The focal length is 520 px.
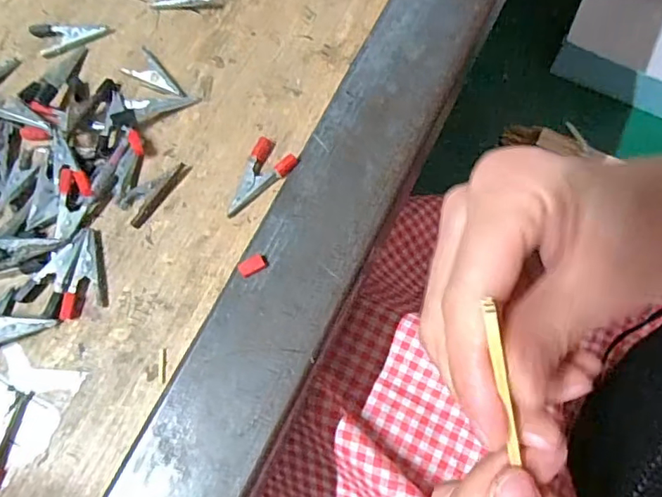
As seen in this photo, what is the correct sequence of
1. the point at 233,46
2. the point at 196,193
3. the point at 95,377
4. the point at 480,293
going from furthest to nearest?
the point at 233,46 → the point at 196,193 → the point at 95,377 → the point at 480,293

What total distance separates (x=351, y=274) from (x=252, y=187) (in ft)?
0.231

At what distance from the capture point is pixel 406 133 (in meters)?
0.286

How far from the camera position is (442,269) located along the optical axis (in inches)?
6.94

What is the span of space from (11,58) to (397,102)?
0.233 metres

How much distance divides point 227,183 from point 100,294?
0.284 ft

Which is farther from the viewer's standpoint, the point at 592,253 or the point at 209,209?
the point at 209,209

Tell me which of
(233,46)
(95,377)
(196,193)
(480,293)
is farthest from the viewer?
(233,46)

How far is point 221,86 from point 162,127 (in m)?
0.041

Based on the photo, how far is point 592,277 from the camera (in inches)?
6.24

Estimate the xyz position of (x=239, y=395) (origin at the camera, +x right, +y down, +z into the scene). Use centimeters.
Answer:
(-4.3, 6.9, 24.7)

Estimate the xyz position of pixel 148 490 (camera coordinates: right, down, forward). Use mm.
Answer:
(-82, 109, 236)

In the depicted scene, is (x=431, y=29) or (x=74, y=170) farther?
(x=431, y=29)

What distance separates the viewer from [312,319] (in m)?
0.257

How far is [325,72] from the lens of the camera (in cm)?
30.5

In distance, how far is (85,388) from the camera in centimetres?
25.4

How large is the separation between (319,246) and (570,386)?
0.136 meters

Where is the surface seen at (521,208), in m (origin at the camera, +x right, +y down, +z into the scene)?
(0.057, -0.012, 0.156)

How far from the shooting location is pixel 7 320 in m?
0.256

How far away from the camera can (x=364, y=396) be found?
1.043 ft

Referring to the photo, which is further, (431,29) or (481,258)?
(431,29)

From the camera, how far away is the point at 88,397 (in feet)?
0.829

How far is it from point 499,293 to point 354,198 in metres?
0.132
